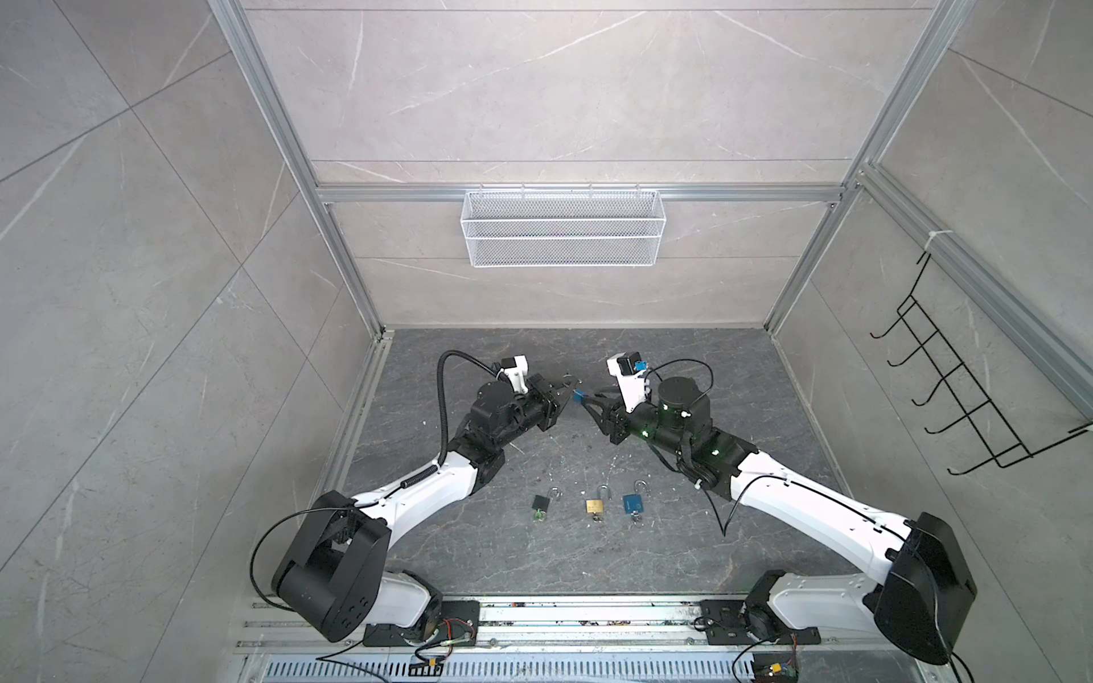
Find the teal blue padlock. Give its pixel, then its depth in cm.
(633, 502), 88.7 cm
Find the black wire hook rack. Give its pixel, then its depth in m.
(1005, 448), 0.592 m
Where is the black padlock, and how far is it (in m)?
(540, 503), 0.883 m
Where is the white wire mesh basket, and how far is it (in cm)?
(495, 236), 95.6 cm
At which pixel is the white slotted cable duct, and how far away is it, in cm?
(272, 668), 71.1 cm
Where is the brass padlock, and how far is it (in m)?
(596, 505), 0.896 m
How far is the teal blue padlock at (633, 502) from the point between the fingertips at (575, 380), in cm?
30.8
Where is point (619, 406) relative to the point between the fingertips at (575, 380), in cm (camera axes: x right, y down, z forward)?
6.7, 3.8, -10.9
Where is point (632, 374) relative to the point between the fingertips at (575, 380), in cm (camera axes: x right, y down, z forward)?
8.1, -1.6, -14.7
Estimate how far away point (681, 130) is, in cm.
84.8
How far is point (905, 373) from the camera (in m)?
0.814
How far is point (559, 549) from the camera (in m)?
0.835
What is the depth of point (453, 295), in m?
1.166
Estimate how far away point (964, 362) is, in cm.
67.6
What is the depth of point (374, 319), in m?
1.217
